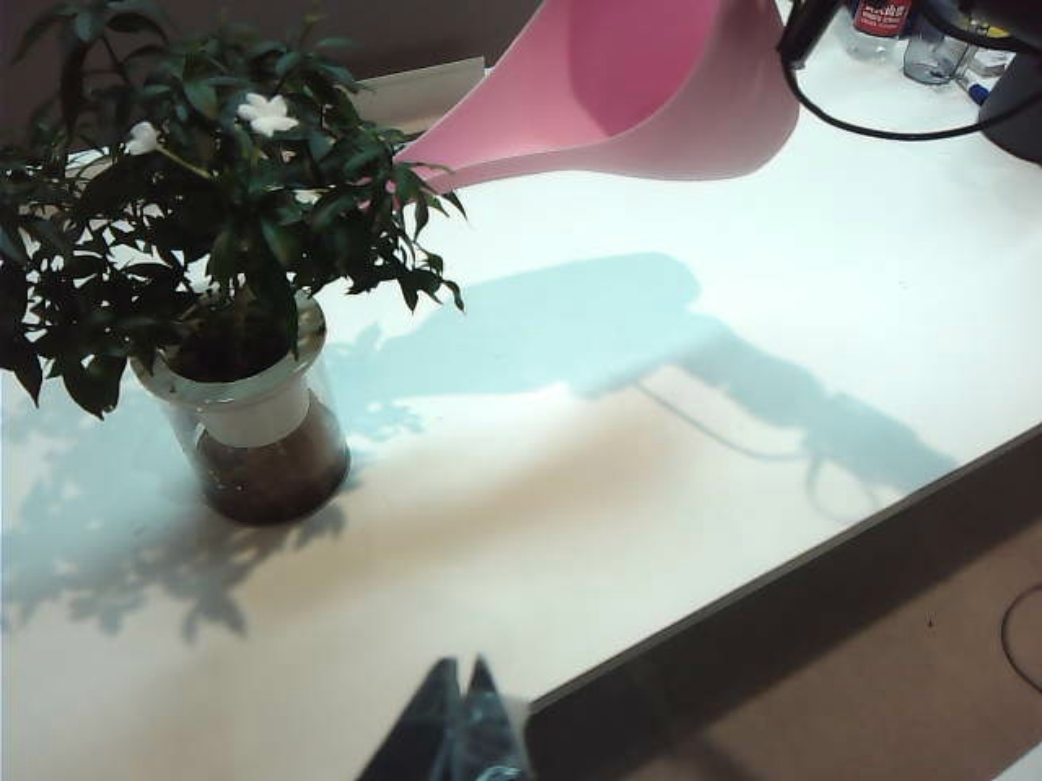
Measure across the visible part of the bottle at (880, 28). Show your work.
Physical size ≈ 6.4 cm
Endpoints: (852, 24), (900, 32)
Size in pixels = √((900 − 852)² + (32 − 24)²) = 49 px
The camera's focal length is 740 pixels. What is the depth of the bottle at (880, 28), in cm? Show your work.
Distance = focal length × physical size / size in pixels = 740 × 6.4 / 49 = 96.7 cm
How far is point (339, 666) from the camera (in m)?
0.456
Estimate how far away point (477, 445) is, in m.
0.571
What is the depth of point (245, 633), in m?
0.466
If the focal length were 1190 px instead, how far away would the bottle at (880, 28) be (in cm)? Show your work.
Distance = focal length × physical size / size in pixels = 1190 × 6.4 / 49 = 155.4 cm
